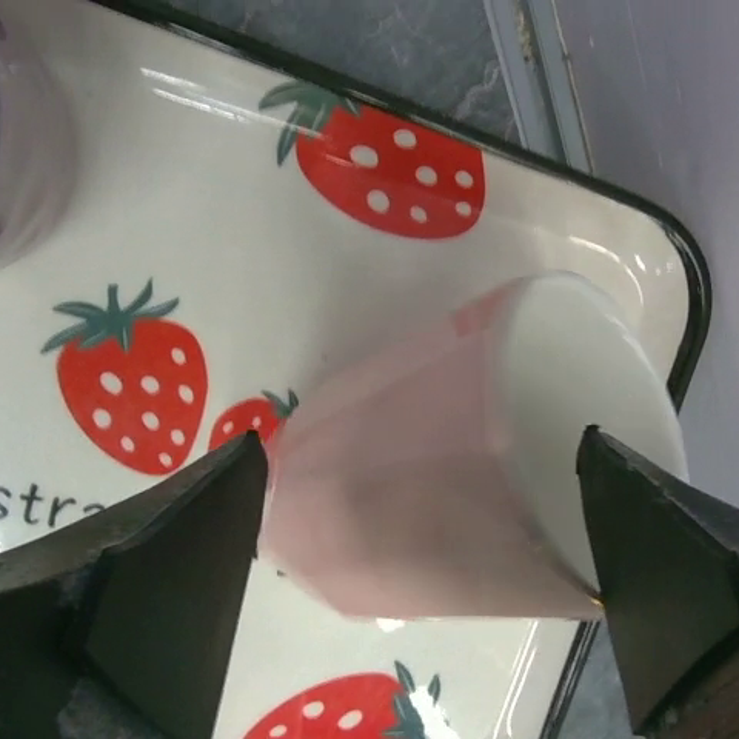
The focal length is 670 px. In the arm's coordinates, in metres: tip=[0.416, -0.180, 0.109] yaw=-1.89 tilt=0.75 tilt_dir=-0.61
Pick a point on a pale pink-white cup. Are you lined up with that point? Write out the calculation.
Pale pink-white cup: at (487, 522)
Going straight down, the gripper lands at: (360, 381)
Offset right in the picture ≈ 0.011 m
Offset up in the picture ≈ -0.014 m
Picture right, in the arm's axes = (cos(yaw), sin(yaw)) = (cos(-1.89), sin(-1.89)) = (-0.314, -0.949)
Picture up, in the arm's axes = (-sin(yaw), cos(yaw)) = (0.949, -0.314)
Move = offset right × picture right + offset up × picture up = 0.011 × (-0.314, -0.949) + (-0.014) × (0.949, -0.314) = (-0.017, -0.006) m
Target = tip + move = (0.416, -0.180) + (-0.017, -0.006) = (0.399, -0.186) m
Distance to move = √((-0.017)² + (-0.006)²) = 0.018 m
Lined up (within 0.02 m)? 0.018 < 0.02, so yes
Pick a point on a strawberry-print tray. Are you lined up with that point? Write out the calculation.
Strawberry-print tray: at (293, 216)
Going straight down, the gripper lands at: (360, 381)
Offset right in the picture ≈ -0.019 m
Offset up in the picture ≈ 0.055 m
Picture right, in the arm's axes = (cos(yaw), sin(yaw)) = (cos(-1.89), sin(-1.89)) = (-0.314, -0.949)
Picture up, in the arm's axes = (-sin(yaw), cos(yaw)) = (0.949, -0.314)
Move = offset right × picture right + offset up × picture up = -0.019 × (-0.314, -0.949) + 0.055 × (0.949, -0.314) = (0.058, 0.001) m
Target = tip + move = (0.416, -0.180) + (0.058, 0.001) = (0.474, -0.179) m
Distance to move = √(0.058² + 0.001²) = 0.058 m
Lined up (within 0.02 m)? 0.058 ≥ 0.02, so no
